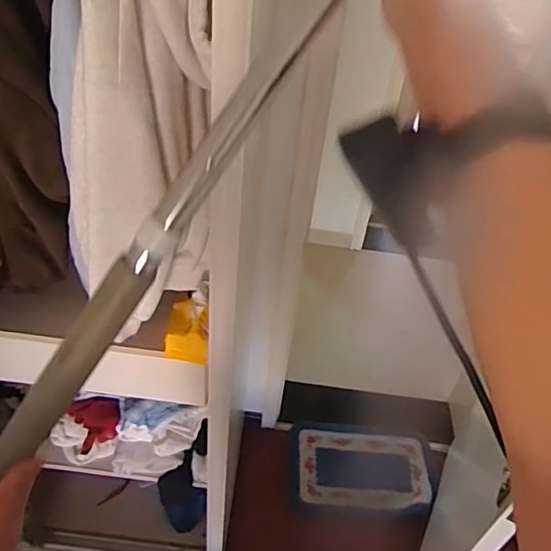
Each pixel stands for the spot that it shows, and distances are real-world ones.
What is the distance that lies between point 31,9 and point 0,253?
1.530 feet

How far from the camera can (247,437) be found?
240.6 cm

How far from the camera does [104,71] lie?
768 millimetres

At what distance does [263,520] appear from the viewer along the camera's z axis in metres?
2.24

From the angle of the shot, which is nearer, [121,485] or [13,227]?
[13,227]

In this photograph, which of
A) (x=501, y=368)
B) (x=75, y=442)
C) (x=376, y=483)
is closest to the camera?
(x=501, y=368)

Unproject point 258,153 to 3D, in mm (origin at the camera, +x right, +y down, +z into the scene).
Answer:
(-48, -355, 1548)

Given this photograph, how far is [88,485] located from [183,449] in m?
0.62

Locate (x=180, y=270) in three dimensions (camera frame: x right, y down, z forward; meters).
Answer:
(-0.202, -0.010, 1.138)

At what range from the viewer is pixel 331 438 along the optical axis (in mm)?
2439

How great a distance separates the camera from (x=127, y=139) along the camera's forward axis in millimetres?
845

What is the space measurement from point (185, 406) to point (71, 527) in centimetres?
86.6

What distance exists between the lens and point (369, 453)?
232.2 cm

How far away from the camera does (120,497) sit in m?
2.07

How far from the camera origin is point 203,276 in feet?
3.85

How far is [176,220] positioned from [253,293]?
1598 mm

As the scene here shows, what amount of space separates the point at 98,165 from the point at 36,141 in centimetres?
15.5

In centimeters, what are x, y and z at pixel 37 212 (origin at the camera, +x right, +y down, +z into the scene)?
(-47.0, -12.5, 105.3)

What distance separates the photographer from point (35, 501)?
1923 mm

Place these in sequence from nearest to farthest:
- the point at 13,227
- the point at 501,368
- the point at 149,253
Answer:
the point at 501,368, the point at 149,253, the point at 13,227

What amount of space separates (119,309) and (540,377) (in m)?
0.25

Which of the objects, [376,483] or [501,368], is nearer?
[501,368]
